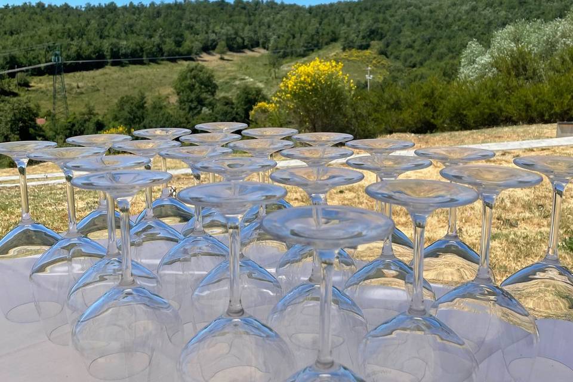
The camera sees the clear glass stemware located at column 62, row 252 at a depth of 39 in.
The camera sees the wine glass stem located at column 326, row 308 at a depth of 27 in.
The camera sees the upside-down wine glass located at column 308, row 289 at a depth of 34 in.
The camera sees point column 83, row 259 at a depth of 40 in.
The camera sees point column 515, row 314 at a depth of 33 in.
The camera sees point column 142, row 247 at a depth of 41 in.
